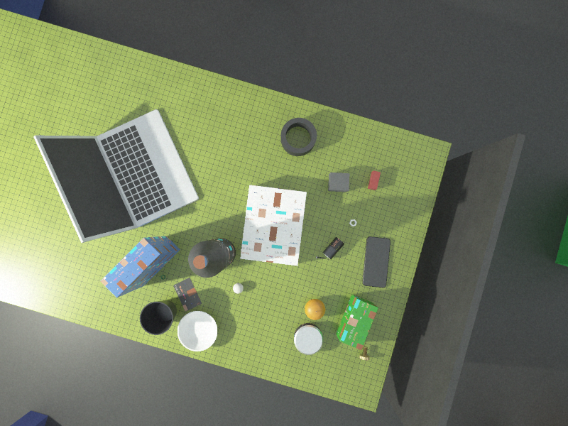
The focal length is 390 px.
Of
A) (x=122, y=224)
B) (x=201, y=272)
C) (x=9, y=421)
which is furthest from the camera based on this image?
(x=9, y=421)

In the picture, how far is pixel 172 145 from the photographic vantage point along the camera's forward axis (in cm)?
116.1

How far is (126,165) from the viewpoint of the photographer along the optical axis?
1157 mm

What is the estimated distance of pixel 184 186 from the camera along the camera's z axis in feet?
3.795

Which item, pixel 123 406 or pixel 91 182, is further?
pixel 123 406

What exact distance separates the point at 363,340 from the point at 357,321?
5.6 cm

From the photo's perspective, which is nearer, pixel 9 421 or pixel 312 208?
pixel 312 208

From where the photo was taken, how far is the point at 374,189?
1.169 metres

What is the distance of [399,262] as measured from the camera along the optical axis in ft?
3.835

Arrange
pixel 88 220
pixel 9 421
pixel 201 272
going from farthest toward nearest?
pixel 9 421 > pixel 88 220 > pixel 201 272

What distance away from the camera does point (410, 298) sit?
1.377 metres

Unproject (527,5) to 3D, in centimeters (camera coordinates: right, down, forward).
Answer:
(117.9, -100.4, 188.4)

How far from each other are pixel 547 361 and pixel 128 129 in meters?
2.047

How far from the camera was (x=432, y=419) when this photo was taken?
100.2 centimetres

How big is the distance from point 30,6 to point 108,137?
1.140m

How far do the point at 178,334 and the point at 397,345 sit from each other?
753mm

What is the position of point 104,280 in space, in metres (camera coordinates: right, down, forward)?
(-0.442, 0.165, 0.961)

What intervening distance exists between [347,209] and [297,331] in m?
0.389

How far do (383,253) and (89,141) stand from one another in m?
0.922

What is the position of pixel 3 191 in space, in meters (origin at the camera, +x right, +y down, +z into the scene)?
(-0.834, -0.064, 1.161)

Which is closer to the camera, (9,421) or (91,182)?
(91,182)

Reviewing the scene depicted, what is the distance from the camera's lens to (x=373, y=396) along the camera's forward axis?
45.39 inches

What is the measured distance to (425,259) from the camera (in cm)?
134.8
